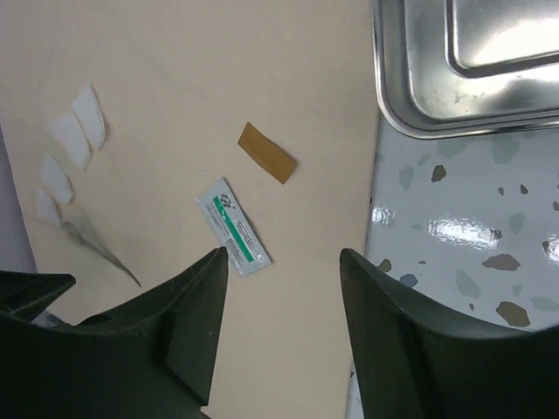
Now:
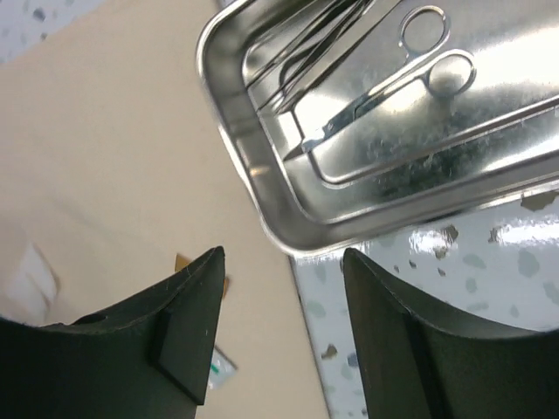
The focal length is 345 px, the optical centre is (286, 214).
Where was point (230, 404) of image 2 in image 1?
[253, 297]
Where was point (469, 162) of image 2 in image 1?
out of view
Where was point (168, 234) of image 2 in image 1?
[242, 98]
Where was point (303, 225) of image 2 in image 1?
[410, 113]
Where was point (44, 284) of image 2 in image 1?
[92, 132]
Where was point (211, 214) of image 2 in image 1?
[300, 83]
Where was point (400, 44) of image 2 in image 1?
out of view
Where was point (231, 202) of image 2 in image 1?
[328, 72]
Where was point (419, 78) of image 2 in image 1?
out of view
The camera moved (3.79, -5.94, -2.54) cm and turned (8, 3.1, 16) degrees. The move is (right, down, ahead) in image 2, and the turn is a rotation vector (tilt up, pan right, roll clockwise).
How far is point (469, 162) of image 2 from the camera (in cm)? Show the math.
Match in image 1: out of view, so can't triangulate
Depth ≈ 21.1 cm
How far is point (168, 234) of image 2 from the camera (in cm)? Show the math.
Match in image 1: (242, 98)
Lens distortion: small
With the camera's turn undone = (242, 98) rotated by (-8, -3.1, -16) degrees = (202, 167)
Disparity in y = 167 - 234 = -67 px
Pixels from centre = 167 - 214 = -47 px
Depth = (focal length * move down - pixels from centre * move ahead) / disparity = (345 * (-5.94) - (-47) * (-2.54)) / (-67) = (-2049.3 - 119.38) / (-67) = -2168.68 / (-67) = 32.4 cm
